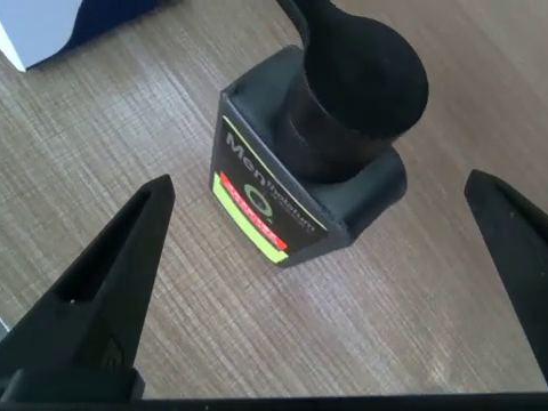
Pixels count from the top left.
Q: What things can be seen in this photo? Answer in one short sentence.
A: A black Mentholatum bottle, black gripper fingers and part of a blue and white object are on or above a wood-grain surface.
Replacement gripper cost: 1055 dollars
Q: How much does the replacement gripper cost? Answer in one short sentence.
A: The replacement gripper costs 1055 dollars.
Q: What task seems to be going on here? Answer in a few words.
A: Reaching to grasp an item
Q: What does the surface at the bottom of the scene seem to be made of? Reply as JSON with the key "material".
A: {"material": "wood or wood-grain laminate"}
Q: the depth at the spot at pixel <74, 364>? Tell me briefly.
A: Estimated at 6.5 cm.
